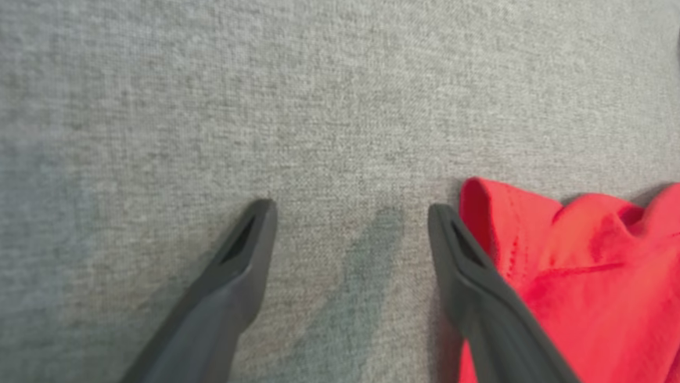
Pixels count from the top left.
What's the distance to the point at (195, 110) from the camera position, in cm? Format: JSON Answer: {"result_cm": 8.2}
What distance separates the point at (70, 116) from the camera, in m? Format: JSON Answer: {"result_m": 0.070}
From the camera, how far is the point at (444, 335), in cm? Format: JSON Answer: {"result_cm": 12.1}
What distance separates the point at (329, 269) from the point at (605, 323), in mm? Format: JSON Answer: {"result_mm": 122}
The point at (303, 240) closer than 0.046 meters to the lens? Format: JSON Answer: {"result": false}
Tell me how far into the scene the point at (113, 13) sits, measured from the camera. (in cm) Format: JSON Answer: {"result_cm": 7.4}
